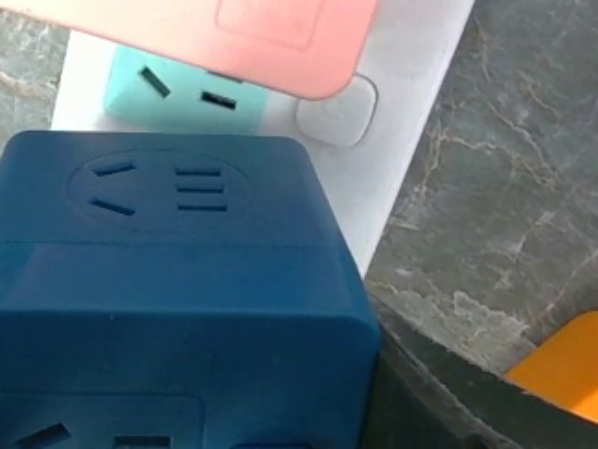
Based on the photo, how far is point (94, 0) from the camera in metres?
0.104

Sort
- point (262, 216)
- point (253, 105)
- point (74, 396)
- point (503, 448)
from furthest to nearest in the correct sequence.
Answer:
point (253, 105) > point (262, 216) > point (74, 396) > point (503, 448)

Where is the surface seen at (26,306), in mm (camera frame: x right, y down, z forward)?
(-36, 11, 100)

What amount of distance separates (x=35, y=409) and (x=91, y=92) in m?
0.086

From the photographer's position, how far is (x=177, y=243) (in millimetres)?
116

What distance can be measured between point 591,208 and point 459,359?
0.109 meters

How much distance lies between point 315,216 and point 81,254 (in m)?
0.038

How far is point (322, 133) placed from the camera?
6.68 inches

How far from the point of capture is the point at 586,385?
0.633 feet

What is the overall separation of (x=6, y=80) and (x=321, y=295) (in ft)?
0.429

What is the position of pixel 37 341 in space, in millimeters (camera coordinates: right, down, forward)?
(-34, 15, 101)

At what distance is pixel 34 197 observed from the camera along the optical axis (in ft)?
0.403

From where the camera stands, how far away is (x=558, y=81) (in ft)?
0.632

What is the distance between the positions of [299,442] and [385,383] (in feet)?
0.054

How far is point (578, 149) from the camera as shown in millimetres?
198

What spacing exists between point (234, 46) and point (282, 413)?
0.166 ft

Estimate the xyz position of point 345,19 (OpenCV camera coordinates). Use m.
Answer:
(0.006, -0.026, 0.103)

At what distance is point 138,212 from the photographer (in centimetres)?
12.2

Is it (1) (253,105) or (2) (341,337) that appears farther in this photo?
(1) (253,105)

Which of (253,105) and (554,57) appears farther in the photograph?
(554,57)

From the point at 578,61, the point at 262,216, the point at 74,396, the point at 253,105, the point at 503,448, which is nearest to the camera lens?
the point at 503,448

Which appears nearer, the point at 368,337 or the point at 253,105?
the point at 368,337

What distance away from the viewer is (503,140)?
19.9 centimetres
